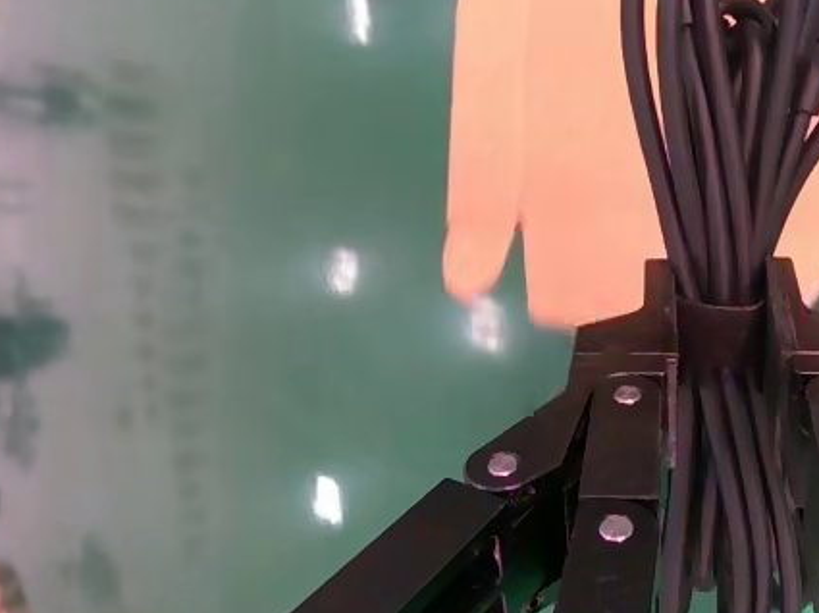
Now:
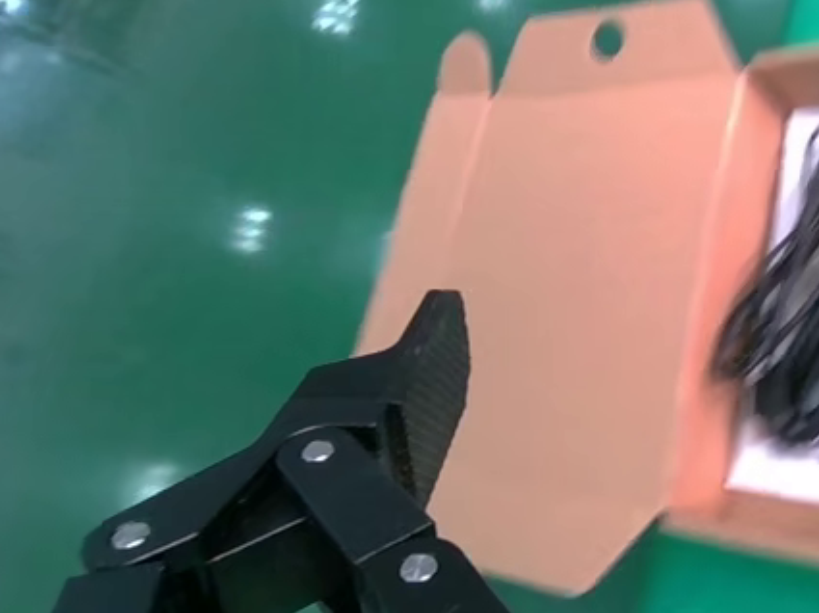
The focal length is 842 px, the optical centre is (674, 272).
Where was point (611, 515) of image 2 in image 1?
[797, 254]
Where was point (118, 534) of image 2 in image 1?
on the gripper
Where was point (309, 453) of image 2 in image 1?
on the gripper
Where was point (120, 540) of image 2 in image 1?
on the gripper
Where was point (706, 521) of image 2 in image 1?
out of view
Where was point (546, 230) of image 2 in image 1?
out of view
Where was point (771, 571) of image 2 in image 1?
out of view
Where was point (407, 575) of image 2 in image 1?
on the gripper
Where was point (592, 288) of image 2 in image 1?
out of view
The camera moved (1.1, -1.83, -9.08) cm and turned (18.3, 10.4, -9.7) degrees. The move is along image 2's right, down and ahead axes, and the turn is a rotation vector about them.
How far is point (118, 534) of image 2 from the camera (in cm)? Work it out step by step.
Match in image 1: it moves with the camera, so can't triangulate
Depth by eye ~ 9.5 cm
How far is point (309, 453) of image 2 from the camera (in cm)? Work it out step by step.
Match in image 1: it moves with the camera, so can't triangulate
Depth by eye ~ 10.6 cm
